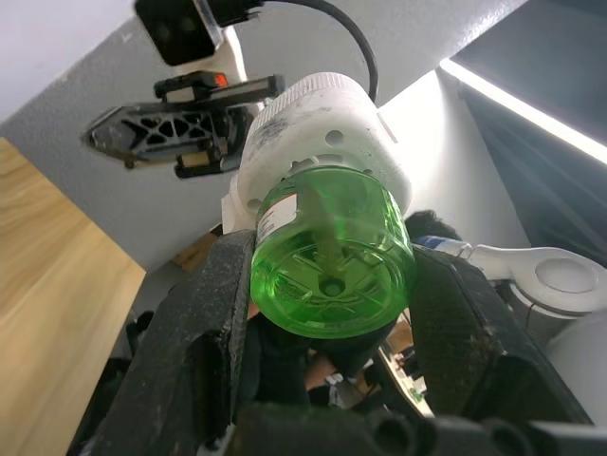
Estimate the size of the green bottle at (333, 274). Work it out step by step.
Actual size ≈ 4.9 cm
Edges: (333, 166), (333, 337)
Size in the image = 337 - 166 = 171 px
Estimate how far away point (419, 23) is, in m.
0.716
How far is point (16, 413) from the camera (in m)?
0.278
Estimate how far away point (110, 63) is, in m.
0.615
